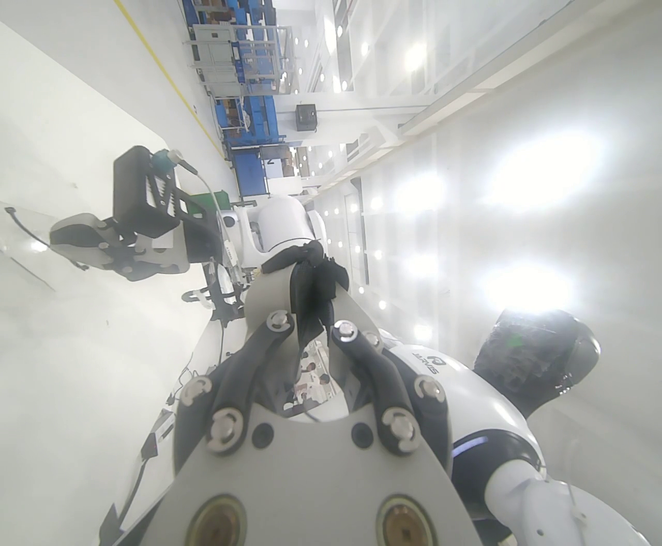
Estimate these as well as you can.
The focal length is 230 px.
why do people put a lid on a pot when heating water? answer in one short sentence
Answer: a lid keeps the heat in so the water boils faster.
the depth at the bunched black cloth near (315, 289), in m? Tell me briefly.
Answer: Around 0.14 metres.
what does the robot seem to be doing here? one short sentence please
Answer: it seems to be holding some bunched-up black material in its gripper.
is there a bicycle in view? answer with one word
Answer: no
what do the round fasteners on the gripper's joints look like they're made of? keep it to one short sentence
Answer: they look like they're made of shiny metal.
